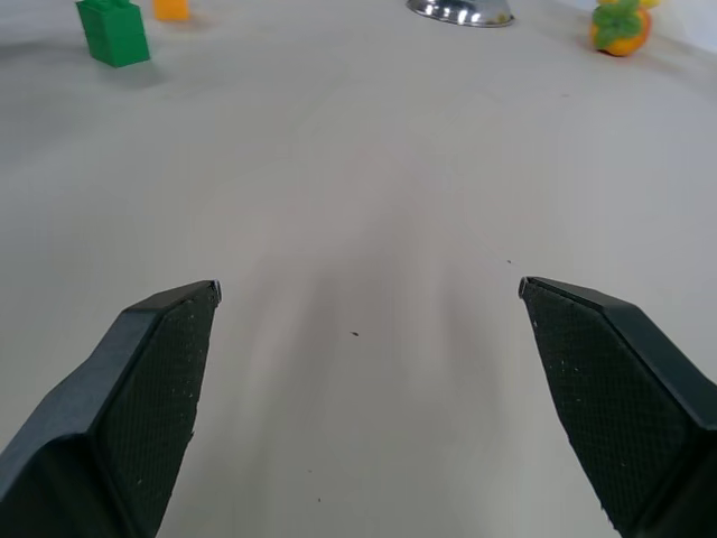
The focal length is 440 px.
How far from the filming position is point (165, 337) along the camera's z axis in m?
0.073

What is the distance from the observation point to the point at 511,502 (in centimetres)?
12.3

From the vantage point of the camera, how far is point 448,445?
0.463ft

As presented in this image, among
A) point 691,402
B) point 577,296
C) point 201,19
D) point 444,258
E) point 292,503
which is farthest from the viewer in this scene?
point 201,19

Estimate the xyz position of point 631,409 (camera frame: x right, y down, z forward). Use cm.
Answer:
(4.2, 2.2, 6.6)

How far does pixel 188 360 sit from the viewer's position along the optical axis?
8.4 centimetres

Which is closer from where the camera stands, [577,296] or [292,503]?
[577,296]

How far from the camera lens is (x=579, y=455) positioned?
7.8 centimetres

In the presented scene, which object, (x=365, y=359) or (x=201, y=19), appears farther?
(x=201, y=19)

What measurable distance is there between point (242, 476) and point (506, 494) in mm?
77

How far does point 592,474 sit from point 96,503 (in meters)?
0.077

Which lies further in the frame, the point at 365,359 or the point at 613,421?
the point at 365,359

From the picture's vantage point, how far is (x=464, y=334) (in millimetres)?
178

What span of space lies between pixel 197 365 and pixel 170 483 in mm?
23

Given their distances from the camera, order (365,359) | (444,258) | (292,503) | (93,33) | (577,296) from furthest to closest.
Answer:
1. (93,33)
2. (444,258)
3. (365,359)
4. (292,503)
5. (577,296)

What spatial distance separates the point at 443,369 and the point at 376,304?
39 millimetres

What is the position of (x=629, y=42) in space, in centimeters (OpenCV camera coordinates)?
(31.0, -24.9, 48.6)

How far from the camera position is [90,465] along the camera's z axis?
0.056 meters

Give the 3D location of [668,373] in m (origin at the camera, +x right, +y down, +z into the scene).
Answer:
(0.045, 0.015, 0.062)

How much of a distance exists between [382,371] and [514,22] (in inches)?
23.48

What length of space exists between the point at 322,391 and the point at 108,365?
0.098m

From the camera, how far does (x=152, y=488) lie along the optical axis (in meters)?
0.067

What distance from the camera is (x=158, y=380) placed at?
0.070 meters
